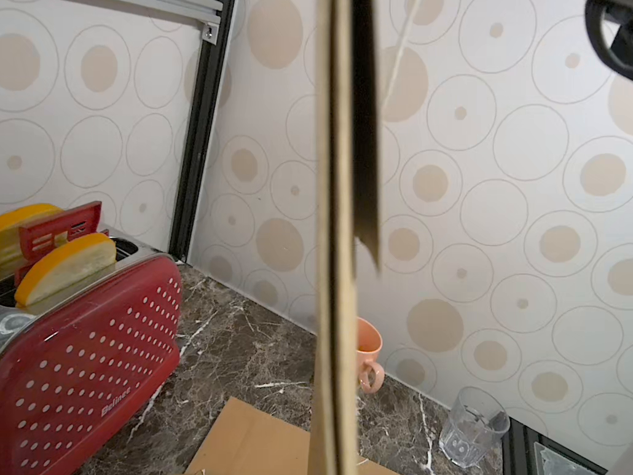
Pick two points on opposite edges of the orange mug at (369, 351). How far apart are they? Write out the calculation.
Physical size ≈ 10.7 cm
Endpoints: (368, 322), (372, 392)
Size in the image = sqrt((372 - 368)^2 + (392 - 322)^2) = 70 px
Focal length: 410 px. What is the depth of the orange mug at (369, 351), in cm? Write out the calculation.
Distance from the camera = focal length * physical size / size in the image = 410 * 10.7 / 70 = 62.7 cm
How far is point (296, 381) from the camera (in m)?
0.67
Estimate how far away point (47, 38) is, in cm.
48.3
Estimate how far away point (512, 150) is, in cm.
63.8
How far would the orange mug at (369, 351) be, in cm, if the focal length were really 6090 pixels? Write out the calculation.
Distance from the camera = focal length * physical size / size in the image = 6090 * 10.7 / 70 = 930.9 cm
